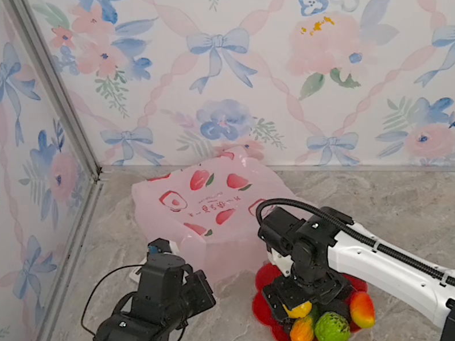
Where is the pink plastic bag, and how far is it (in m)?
(208, 209), 0.980 m
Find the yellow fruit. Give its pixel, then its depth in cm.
(303, 310), 86.1 cm
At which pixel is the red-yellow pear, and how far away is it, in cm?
(363, 311), 87.5 cm
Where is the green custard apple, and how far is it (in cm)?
(333, 331), 82.9 cm
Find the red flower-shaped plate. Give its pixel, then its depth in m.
(262, 313), 0.919 m
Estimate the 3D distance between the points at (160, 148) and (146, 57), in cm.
28.5
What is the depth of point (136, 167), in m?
1.256
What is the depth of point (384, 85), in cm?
109.1
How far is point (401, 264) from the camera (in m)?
0.558
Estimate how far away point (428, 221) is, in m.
1.139
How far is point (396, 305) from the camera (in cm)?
97.6
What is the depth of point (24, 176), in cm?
95.5
